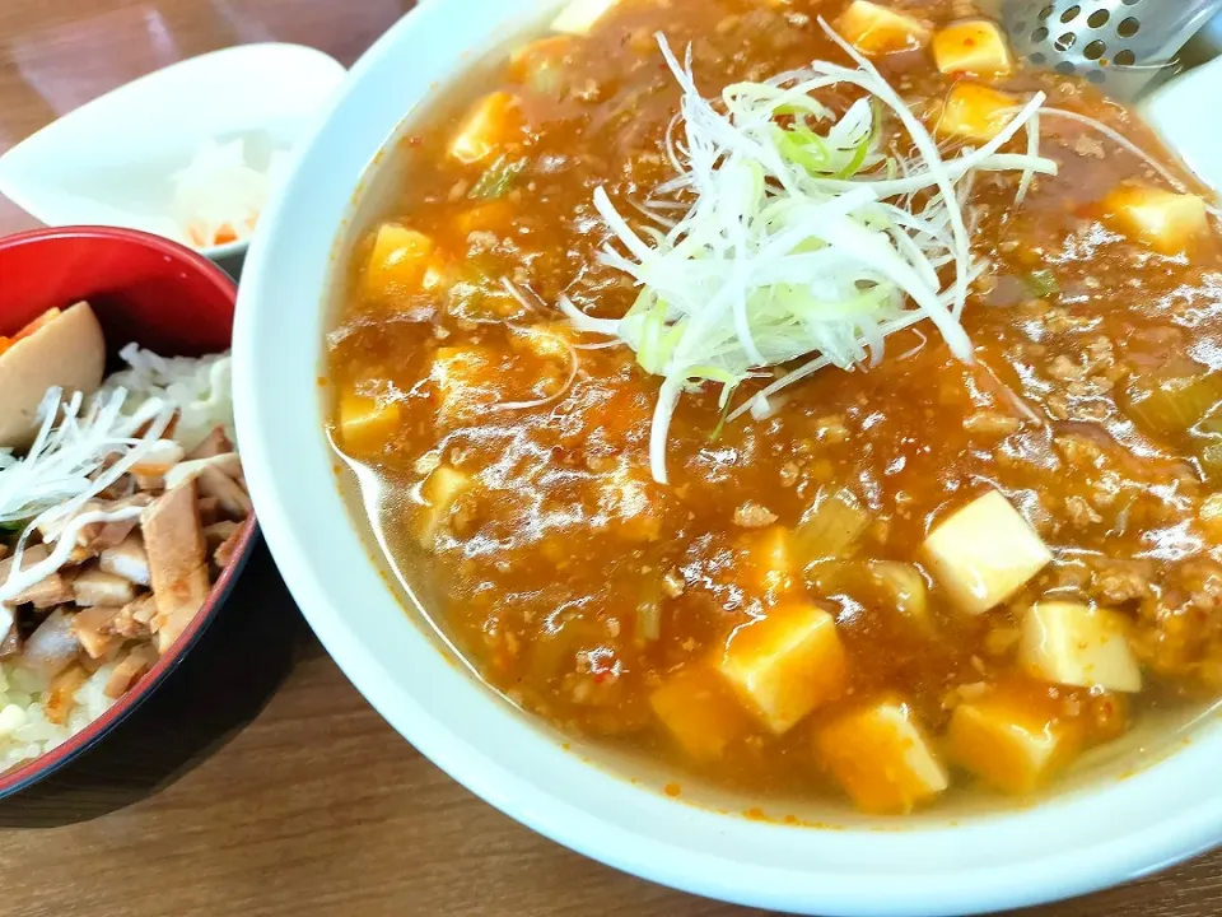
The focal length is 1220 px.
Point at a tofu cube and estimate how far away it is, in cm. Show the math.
Position in the image: (881, 757)
Endpoints: (822, 724), (940, 792)
Size in the image = √((940 - 822)² + (792 - 724)²) = 136 px
Actual size ≈ 2.3 cm
Distance from the camera = focal length · actual size / size in the image = 1220 · 2.3 / 136 = 20.6 cm
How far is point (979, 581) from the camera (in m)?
0.216
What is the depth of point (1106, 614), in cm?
21.3
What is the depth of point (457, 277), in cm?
25.6
